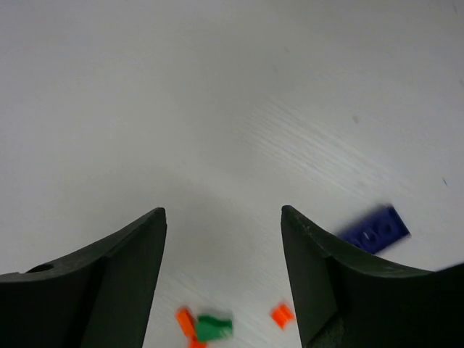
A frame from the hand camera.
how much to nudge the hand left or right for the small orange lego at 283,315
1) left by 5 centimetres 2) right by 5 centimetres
2) right by 5 centimetres
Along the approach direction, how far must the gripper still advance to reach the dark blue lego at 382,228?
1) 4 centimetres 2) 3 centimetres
1) 4 centimetres
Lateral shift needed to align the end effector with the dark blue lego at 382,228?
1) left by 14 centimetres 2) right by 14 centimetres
2) right by 14 centimetres
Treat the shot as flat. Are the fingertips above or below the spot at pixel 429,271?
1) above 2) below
1) above
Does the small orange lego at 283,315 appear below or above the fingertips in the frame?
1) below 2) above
1) below
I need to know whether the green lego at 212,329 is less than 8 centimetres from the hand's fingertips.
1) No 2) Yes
1) No
